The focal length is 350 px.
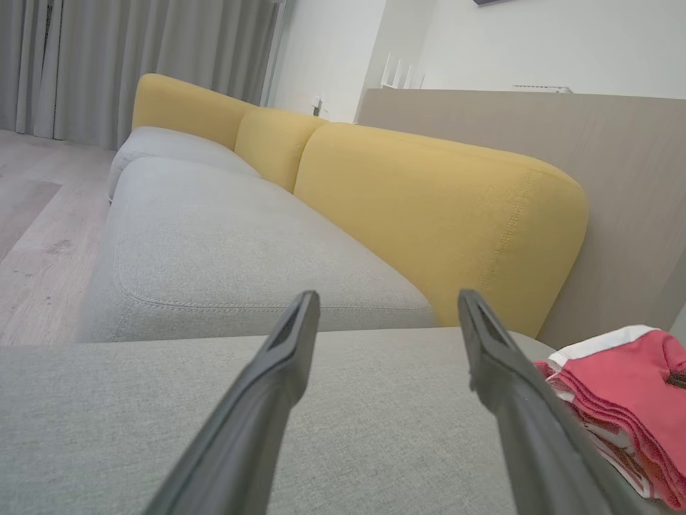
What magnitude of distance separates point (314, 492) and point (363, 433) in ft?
0.195

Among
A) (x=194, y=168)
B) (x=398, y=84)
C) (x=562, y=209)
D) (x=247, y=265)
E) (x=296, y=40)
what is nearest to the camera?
(x=247, y=265)

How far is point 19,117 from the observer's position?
2696 millimetres

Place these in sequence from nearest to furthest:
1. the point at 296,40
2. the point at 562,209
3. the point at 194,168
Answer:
1. the point at 562,209
2. the point at 194,168
3. the point at 296,40

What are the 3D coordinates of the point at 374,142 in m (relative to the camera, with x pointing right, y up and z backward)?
(0.099, 0.358, -1.102)

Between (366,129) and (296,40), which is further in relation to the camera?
(296,40)

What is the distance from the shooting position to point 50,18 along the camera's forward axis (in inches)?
102.53

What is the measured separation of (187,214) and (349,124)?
33.55 inches

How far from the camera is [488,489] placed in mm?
215

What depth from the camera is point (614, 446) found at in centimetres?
27.1

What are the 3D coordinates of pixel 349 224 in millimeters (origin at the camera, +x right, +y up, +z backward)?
(21, 105, -1119)

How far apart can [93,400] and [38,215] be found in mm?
1562

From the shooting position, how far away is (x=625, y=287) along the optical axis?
694mm

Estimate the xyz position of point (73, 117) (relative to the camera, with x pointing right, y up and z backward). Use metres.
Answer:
(-2.038, 1.059, -2.865)

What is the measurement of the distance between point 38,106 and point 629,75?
3574mm

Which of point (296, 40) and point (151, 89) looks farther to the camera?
point (296, 40)

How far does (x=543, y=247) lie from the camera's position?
2.238 ft

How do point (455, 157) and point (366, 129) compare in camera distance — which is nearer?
point (455, 157)

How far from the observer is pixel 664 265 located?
25.12 inches

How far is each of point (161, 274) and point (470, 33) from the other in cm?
167.3

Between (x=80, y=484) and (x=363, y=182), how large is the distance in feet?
3.249

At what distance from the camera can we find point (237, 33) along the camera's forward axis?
10.250ft

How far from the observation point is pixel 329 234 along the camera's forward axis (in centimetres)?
86.4
